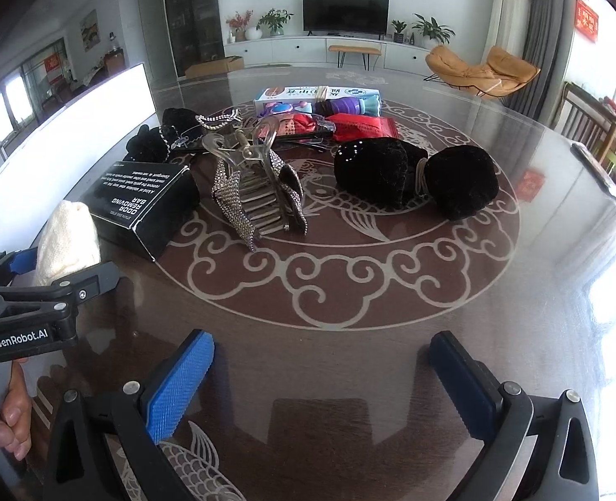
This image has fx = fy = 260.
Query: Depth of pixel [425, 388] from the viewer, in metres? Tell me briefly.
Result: 0.096m from the camera.
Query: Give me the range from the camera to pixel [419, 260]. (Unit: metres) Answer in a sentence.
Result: It's roughly 0.140m from the lens.
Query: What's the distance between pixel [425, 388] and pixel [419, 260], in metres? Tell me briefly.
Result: approx 0.073m
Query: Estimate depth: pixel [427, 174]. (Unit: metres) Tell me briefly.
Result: Roughly 0.149m from the viewpoint.
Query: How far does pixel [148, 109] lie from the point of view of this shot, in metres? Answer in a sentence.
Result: The camera is 0.328m from pixel [148, 109].
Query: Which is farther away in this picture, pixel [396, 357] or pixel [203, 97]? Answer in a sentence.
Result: Pixel [203, 97] sits farther back.
